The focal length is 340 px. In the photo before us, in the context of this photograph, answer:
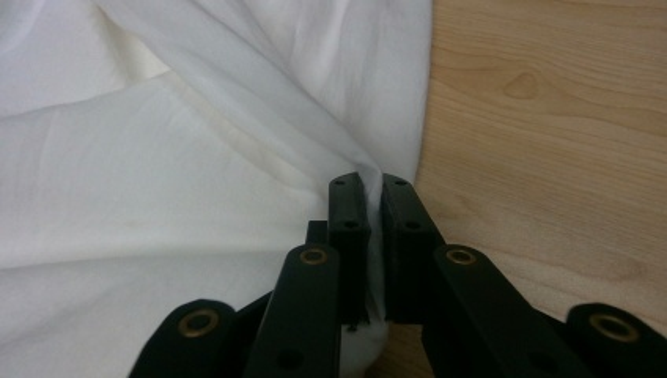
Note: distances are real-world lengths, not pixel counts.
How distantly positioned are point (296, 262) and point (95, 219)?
0.236ft

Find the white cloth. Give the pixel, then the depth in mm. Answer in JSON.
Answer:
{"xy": [197, 158], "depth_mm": 110}

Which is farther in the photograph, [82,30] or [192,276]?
[82,30]

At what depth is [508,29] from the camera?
0.147 m

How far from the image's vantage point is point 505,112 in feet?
0.420

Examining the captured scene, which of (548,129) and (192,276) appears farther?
(548,129)

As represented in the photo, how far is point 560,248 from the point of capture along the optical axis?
0.103 meters

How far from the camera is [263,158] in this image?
0.347 ft

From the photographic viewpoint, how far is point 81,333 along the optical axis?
86 mm

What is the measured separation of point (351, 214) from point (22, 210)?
0.102 meters

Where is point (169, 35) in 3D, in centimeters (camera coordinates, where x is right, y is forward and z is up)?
(-6.8, 14.1, 6.4)

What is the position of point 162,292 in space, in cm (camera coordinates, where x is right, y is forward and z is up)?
(-4.5, 9.0, -2.7)

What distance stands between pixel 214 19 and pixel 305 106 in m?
0.071

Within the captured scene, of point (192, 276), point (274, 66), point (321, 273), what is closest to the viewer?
point (321, 273)

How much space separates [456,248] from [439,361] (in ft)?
0.078

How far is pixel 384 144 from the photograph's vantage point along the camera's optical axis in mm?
102

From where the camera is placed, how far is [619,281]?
9.8 centimetres

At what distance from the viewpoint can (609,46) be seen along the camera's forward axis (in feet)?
0.449
